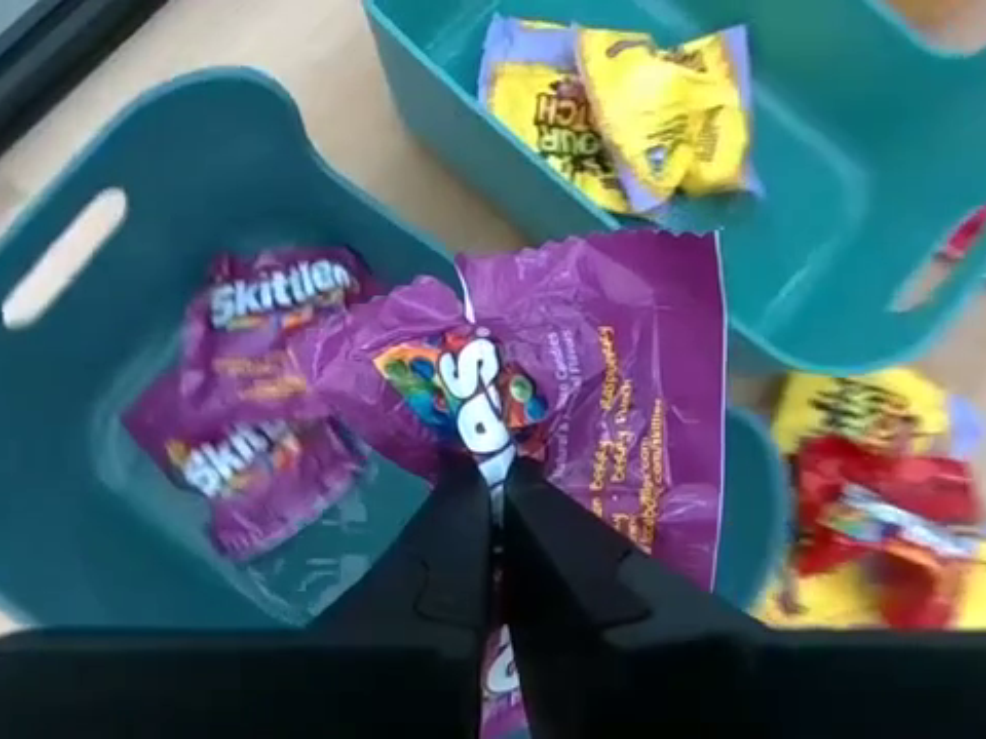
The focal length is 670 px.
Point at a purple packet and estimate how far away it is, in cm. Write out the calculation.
Position in the image: (270, 294)
Edges: (179, 419), (318, 249)
Span in the image = √((318 - 179)² + (419 - 249)²) = 220 px
True span ≈ 7.6 cm
Distance = focal length · true span / span in the image = 670 · 7.6 / 220 = 23.1 cm
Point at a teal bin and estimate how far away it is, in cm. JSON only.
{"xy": [911, 132], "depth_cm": 24.1}
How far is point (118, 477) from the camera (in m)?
0.228
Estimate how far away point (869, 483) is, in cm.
21.5
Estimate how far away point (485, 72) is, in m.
0.258
